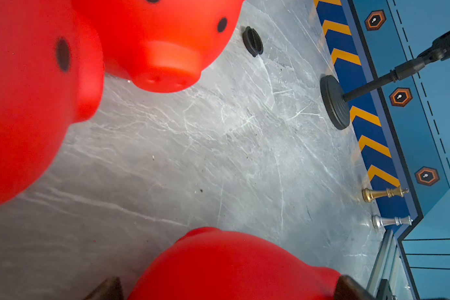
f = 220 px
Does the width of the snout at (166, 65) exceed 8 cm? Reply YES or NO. NO
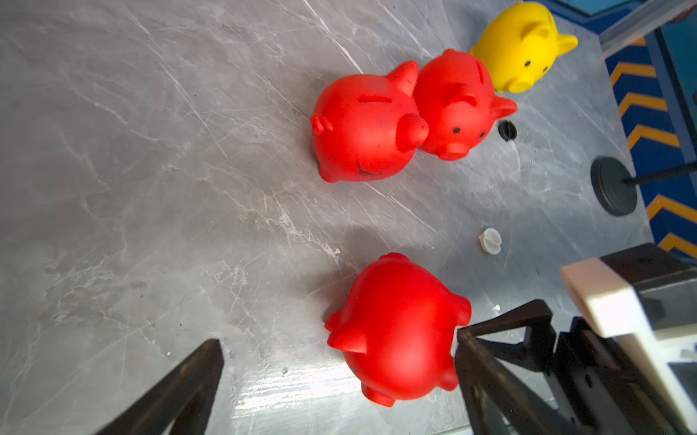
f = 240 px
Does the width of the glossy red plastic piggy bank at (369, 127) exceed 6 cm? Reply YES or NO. YES
